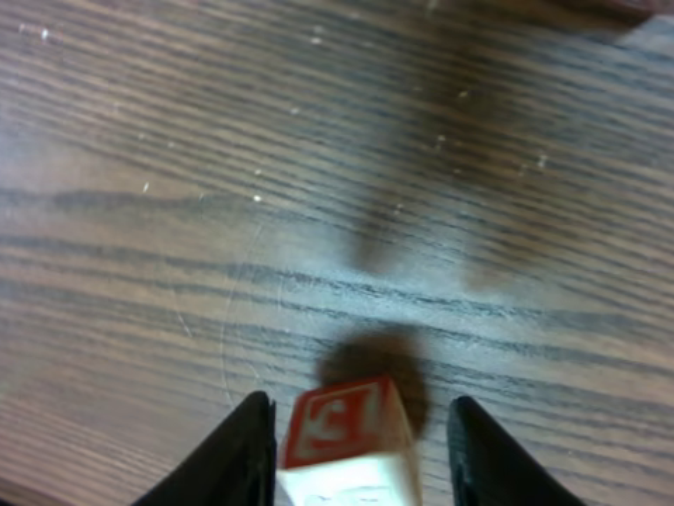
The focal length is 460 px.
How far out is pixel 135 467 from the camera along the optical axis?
0.656 feet

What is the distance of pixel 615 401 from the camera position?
0.380 ft

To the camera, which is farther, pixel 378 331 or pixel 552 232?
pixel 378 331

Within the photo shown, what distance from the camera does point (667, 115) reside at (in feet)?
0.274

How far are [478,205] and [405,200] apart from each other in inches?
0.68

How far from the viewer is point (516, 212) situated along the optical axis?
4.00 inches

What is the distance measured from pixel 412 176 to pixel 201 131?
0.054m

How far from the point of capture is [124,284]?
0.149 metres

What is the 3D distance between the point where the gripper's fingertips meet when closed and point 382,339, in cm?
3.7

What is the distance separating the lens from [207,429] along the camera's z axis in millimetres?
173

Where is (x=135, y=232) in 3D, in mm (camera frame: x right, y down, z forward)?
(-58, -6, 138)

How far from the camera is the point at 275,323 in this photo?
0.138m

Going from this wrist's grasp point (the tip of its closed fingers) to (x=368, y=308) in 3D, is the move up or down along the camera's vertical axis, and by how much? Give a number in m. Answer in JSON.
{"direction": "up", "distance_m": 0.019}

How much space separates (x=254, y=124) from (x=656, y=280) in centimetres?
10.1

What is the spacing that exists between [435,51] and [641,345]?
0.282 ft

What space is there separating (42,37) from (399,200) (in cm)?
9.7

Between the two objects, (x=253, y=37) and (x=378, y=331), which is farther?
(x=378, y=331)

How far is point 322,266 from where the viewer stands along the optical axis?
4.89 inches

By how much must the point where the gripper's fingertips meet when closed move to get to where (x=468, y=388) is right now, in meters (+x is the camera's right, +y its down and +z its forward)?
(0.030, 0.005, 0.034)

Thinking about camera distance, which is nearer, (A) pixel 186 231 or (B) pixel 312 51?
(B) pixel 312 51

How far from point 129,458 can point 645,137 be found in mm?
216

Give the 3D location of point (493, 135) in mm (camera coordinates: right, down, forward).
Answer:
(34, -25, 96)

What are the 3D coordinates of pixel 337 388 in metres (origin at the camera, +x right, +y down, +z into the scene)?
(0.000, 0.040, 0.134)

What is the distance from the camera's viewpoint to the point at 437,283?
0.380 feet

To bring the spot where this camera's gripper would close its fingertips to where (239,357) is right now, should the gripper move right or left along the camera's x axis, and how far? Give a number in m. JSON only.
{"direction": "left", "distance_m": 0.039}
